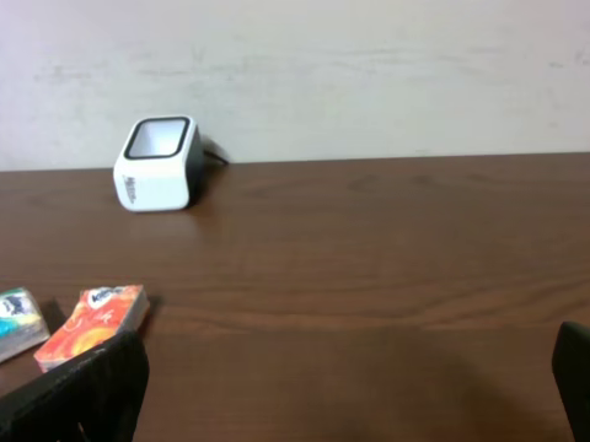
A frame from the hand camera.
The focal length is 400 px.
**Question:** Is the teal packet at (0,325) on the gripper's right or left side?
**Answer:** left

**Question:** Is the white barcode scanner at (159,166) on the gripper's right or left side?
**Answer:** left

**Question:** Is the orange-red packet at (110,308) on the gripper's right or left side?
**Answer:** left

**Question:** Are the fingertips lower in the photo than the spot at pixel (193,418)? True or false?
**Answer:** false

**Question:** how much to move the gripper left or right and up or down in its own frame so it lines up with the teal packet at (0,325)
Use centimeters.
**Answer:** left 26 centimeters; down 13 centimeters

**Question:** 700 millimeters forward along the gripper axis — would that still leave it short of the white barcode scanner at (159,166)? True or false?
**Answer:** false

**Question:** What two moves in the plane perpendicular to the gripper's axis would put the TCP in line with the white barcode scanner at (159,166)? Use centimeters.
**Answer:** left 22 centimeters; down 7 centimeters

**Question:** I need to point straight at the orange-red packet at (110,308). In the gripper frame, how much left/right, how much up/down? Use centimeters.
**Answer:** left 18 centimeters; down 12 centimeters

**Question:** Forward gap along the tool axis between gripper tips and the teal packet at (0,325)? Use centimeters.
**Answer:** around 16 centimeters

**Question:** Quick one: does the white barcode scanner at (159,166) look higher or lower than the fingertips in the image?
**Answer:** higher

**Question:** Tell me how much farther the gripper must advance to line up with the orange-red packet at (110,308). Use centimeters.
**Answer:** around 18 centimeters

